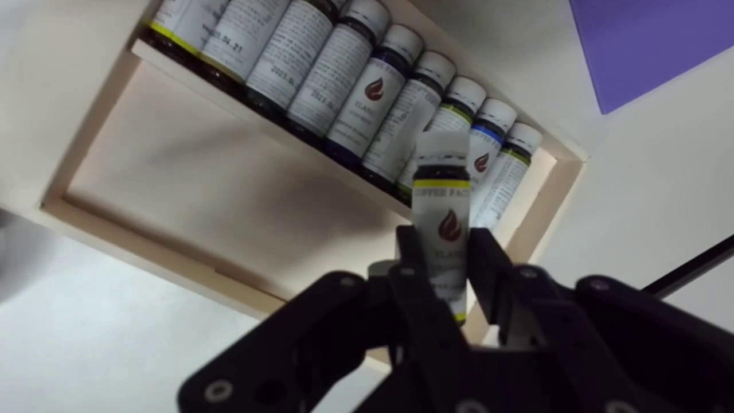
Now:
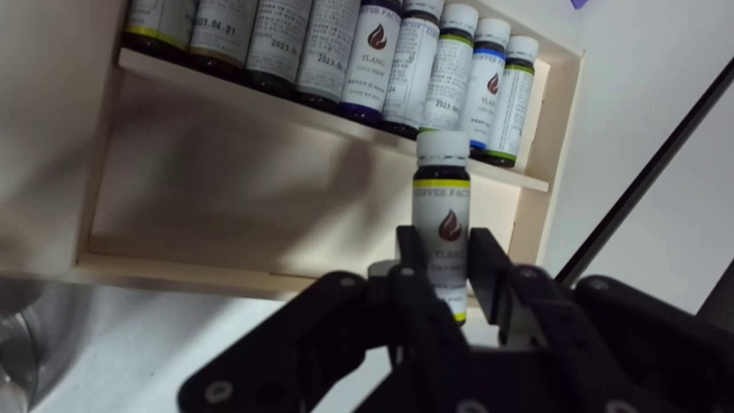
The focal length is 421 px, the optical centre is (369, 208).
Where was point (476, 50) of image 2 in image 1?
[474, 126]
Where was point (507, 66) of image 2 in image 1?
[503, 150]
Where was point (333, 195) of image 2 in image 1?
[298, 217]
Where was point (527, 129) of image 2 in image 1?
[509, 215]
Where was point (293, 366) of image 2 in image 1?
on the gripper
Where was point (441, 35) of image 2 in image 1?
[442, 104]
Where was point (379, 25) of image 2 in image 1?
[380, 79]
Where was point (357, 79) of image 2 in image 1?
[345, 121]
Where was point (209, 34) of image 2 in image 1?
[217, 46]
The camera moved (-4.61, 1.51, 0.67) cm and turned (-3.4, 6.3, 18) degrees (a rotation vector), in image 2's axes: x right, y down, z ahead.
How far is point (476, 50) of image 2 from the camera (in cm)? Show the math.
In image 1: (474, 126)
Lens distortion: small
With the camera's turn undone = (474, 126) rotated by (3.4, -6.3, -18) degrees = (394, 80)
Parallax in x = 394 - 476 = -82 px
Pixels from centre = 394 - 369 = 25 px
Depth = (focal length * move right - pixels from centre * move ahead) / parallax = (421 * (-4.61) - 25 * 0.67) / (-82) = (-1940.81 - 16.75) / (-82) = -1957.56 / (-82) = 23.9 cm
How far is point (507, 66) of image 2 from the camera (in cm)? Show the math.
In image 1: (503, 150)
Lens distortion: small
With the camera's turn undone = (503, 150) rotated by (3.4, -6.3, -18) degrees = (428, 95)
Parallax in x = 428 - 507 = -79 px
Pixels from centre = 428 - 369 = 59 px
Depth = (focal length * move right - pixels from centre * move ahead) / parallax = (421 * (-4.61) - 59 * 0.67) / (-79) = (-1940.81 - 39.53) / (-79) = -1980.34 / (-79) = 25.1 cm
